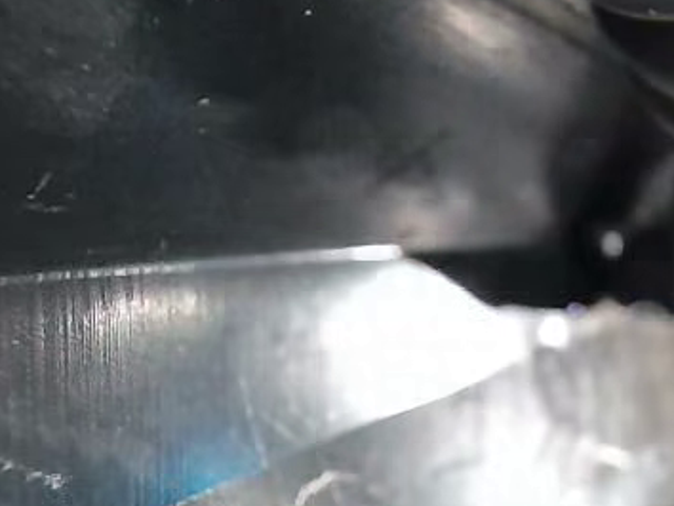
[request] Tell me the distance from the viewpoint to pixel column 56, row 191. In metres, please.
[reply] 0.091
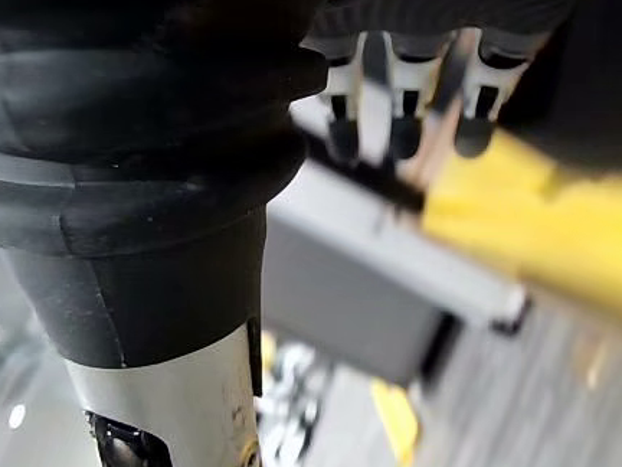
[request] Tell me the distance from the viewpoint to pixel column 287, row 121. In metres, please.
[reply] 0.066
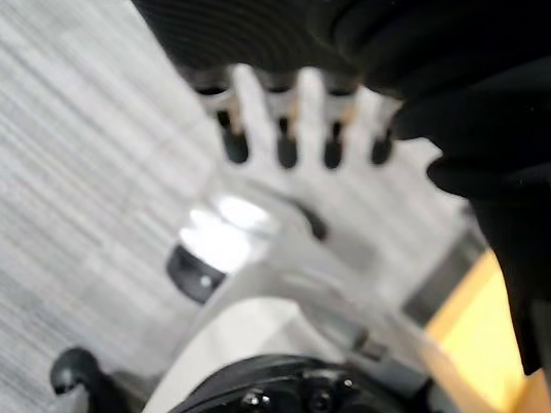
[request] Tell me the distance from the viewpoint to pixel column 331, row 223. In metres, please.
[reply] 0.566
